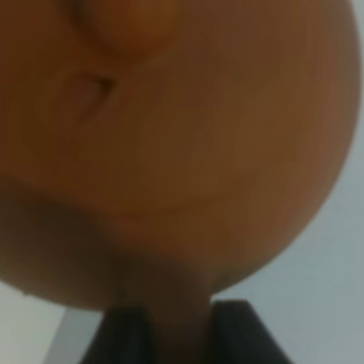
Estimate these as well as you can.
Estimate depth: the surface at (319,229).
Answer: Roughly 47.0 centimetres from the viewpoint.
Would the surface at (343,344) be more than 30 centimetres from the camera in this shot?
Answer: Yes.
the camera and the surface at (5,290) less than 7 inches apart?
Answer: No.
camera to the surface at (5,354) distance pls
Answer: Somewhere near 38.9 centimetres.
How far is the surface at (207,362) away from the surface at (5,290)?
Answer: Looks like 26.7 centimetres.
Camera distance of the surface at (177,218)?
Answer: The surface at (177,218) sits about 13.7 centimetres away.
